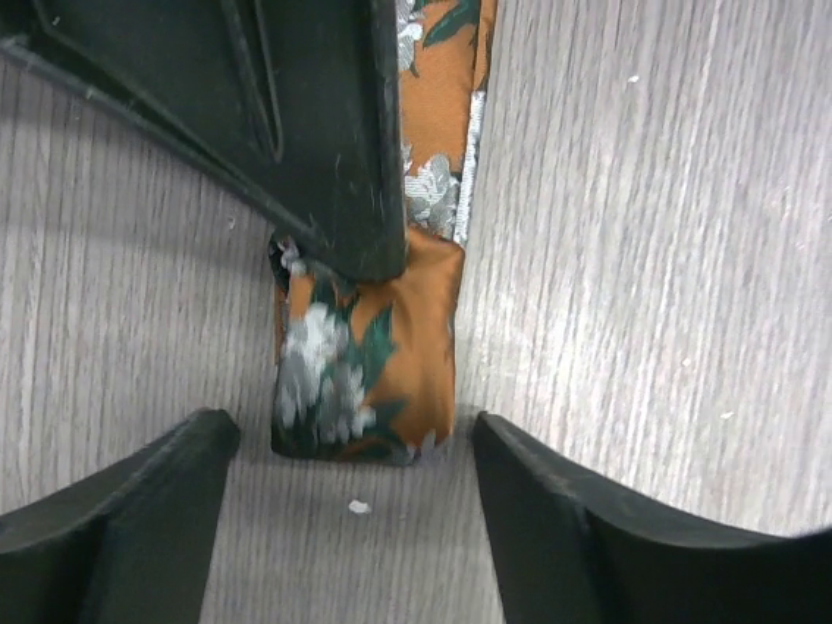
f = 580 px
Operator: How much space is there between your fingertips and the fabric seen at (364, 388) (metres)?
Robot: 0.024m away.
